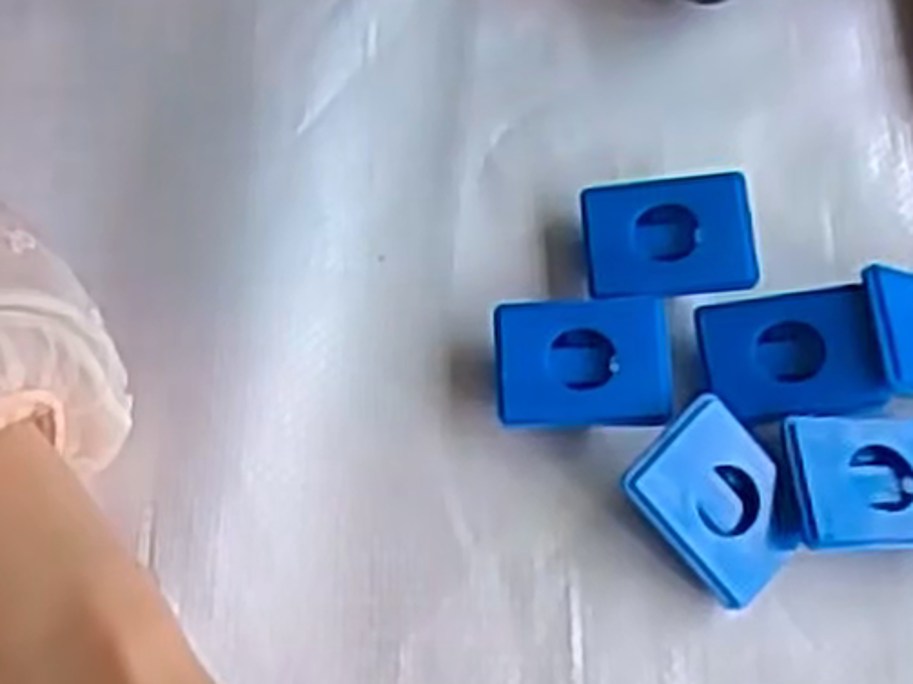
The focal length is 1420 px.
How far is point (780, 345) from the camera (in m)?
0.369
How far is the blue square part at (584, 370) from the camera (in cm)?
37.6
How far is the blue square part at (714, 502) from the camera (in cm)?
35.5
